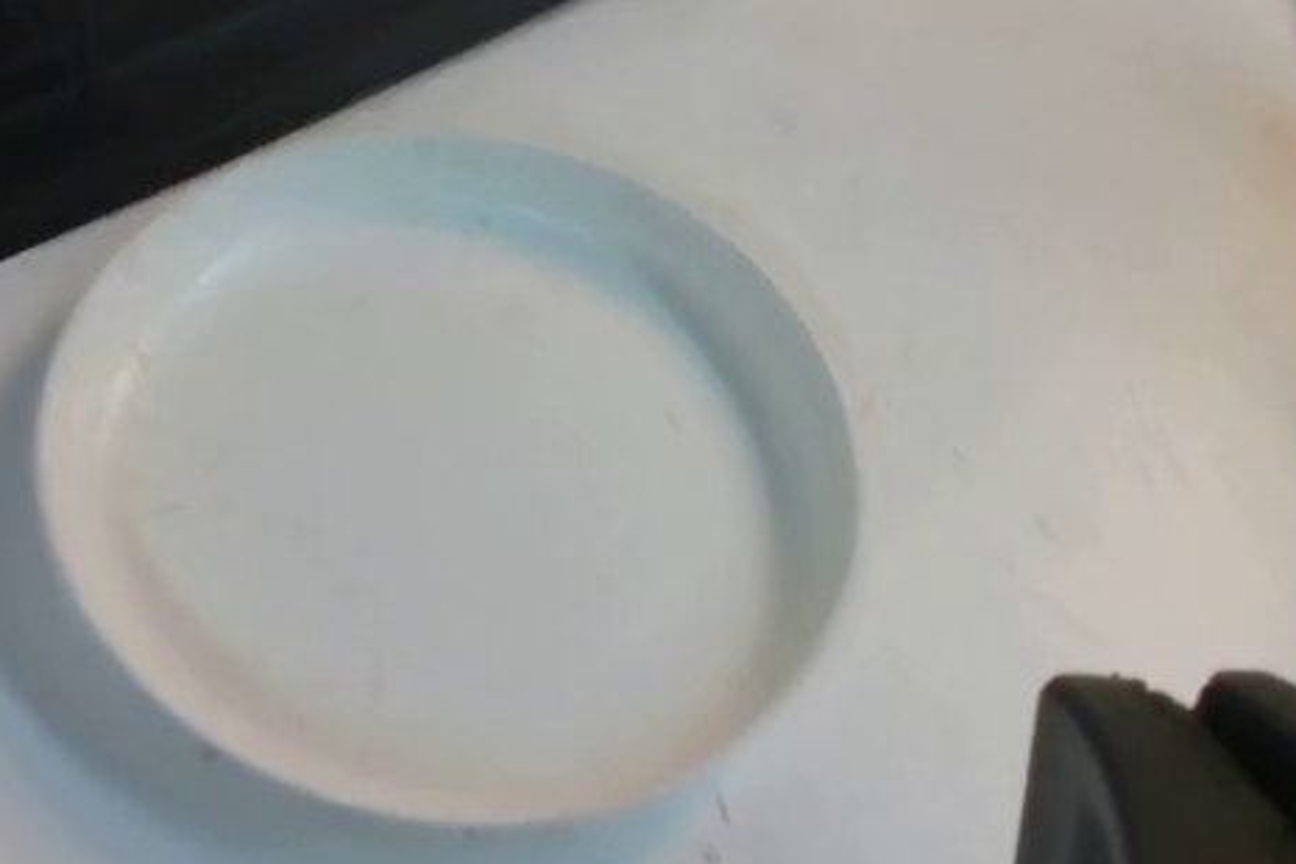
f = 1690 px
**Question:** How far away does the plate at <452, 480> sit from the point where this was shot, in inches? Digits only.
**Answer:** 15.3

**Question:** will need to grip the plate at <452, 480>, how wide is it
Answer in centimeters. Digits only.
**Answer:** 18.4

